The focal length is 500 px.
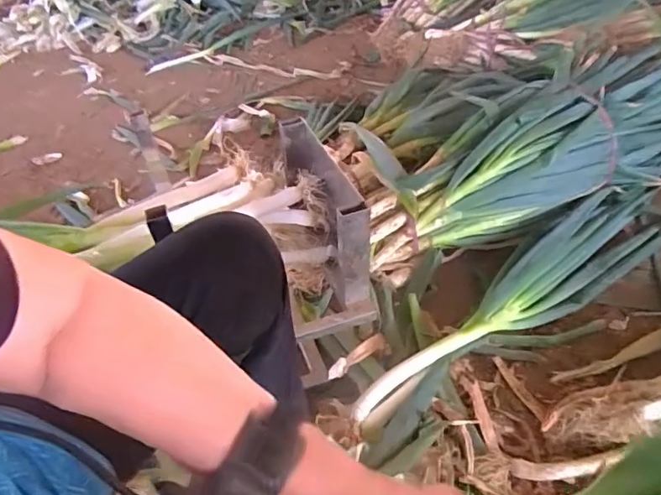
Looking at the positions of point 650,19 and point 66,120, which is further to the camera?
point 66,120

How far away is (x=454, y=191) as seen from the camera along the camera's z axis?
0.991m

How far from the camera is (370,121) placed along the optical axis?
1303 millimetres

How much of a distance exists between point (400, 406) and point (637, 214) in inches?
27.89

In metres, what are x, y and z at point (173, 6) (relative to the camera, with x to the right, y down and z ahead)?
(-0.671, -1.031, 2.106)

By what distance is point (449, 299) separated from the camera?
3.498 ft

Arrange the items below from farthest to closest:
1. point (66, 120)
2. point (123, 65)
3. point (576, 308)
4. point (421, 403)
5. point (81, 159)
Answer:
point (123, 65), point (66, 120), point (81, 159), point (576, 308), point (421, 403)

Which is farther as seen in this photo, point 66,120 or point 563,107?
point 66,120

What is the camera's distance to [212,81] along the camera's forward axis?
5.687 ft

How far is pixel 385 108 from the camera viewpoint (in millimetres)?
1333

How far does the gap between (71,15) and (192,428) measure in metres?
2.323

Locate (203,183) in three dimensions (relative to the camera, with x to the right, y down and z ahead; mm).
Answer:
(-218, -110, 848)

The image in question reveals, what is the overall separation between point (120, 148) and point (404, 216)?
0.924m

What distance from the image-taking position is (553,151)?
98.1 centimetres

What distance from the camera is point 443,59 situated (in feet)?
4.823

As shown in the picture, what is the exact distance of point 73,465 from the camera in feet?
1.246

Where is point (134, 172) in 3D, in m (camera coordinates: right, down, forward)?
(-0.555, -0.213, 1.390)

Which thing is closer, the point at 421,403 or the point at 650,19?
the point at 421,403

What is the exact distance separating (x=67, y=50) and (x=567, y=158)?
1.951 m

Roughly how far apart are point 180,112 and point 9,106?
26.35 inches

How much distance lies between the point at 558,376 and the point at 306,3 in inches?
71.06

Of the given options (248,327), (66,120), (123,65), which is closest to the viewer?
(248,327)

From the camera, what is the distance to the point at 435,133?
46.45 inches
